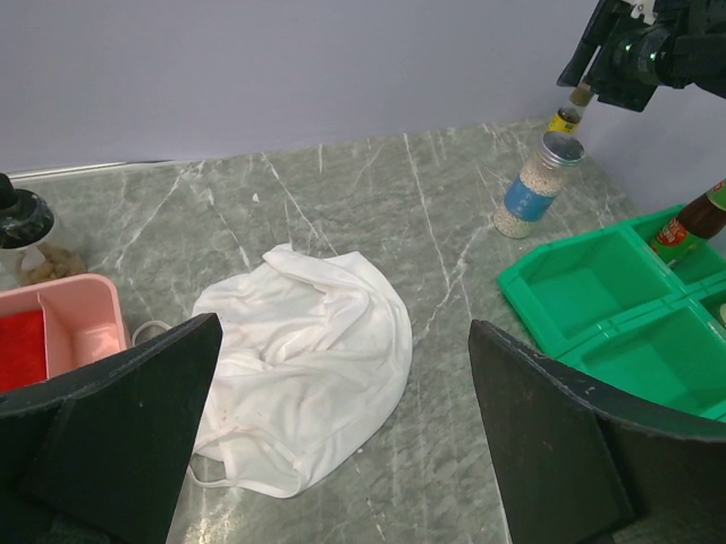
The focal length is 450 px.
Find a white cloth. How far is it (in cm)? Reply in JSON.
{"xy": [313, 365], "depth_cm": 45.7}
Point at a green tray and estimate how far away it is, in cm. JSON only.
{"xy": [604, 306], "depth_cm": 59.6}
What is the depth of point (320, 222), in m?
0.60
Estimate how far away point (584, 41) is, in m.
0.54
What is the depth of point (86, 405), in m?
0.08
